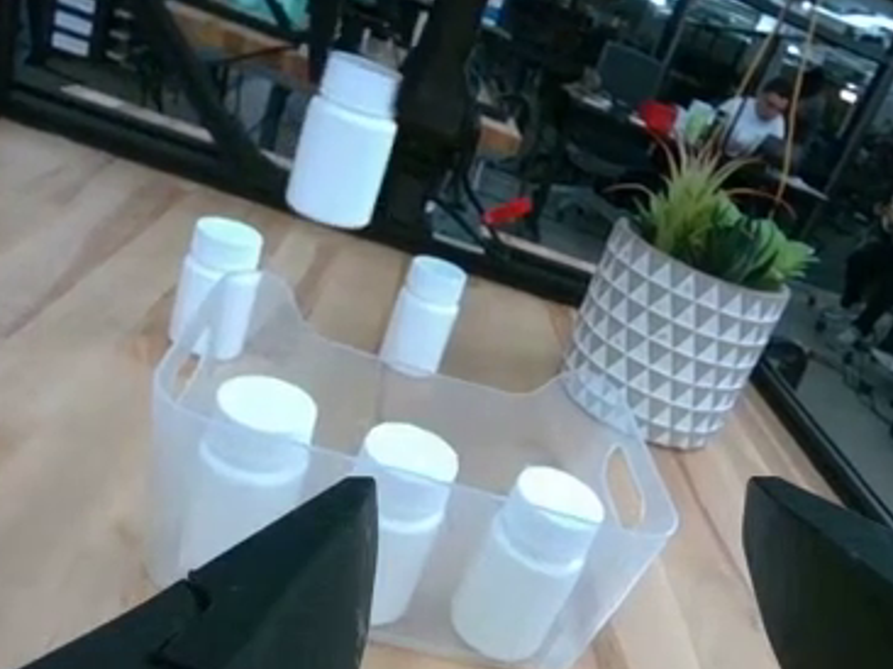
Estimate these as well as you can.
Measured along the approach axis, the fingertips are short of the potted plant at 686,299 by 40.2 cm.
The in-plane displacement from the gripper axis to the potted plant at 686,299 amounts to 10.7 cm to the right and 7.1 cm down.
